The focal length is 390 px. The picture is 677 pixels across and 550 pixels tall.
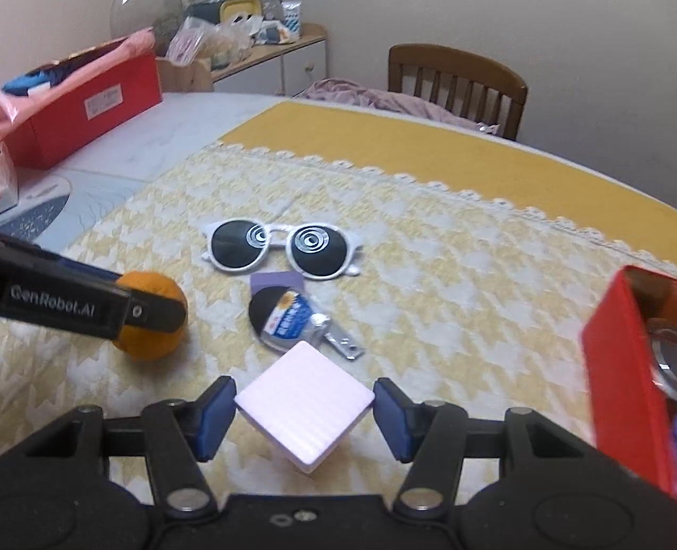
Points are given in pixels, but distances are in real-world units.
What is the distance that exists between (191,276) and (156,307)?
0.12 m

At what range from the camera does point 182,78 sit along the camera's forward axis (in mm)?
674

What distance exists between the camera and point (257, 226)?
0.973 feet

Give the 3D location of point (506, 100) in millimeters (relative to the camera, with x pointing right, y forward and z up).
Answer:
(453, 915, 465)

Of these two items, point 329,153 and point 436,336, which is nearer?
point 436,336

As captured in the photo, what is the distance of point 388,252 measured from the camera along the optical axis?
31.5 cm

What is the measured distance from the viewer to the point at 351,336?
0.25 metres

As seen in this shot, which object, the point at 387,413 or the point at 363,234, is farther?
the point at 363,234

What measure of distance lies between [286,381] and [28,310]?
0.317 feet

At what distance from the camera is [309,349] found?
15.1 cm

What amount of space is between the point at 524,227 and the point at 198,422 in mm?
346

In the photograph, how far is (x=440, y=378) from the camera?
229mm

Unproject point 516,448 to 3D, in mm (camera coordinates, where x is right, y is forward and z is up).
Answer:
(38, 72, -36)

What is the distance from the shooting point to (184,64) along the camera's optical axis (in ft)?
1.99

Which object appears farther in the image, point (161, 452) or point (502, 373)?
point (502, 373)

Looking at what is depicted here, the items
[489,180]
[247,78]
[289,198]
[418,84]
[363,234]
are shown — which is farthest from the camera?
[418,84]

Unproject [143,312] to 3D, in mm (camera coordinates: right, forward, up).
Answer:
(-89, 165, -17)

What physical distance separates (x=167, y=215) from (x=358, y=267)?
0.20 m

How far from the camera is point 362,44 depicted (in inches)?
42.88

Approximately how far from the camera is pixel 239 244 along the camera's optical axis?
0.29 meters

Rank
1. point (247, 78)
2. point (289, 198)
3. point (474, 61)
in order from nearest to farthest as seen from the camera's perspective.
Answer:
point (289, 198)
point (247, 78)
point (474, 61)

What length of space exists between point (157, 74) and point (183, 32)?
0.10m

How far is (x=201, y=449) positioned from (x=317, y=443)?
4.7cm
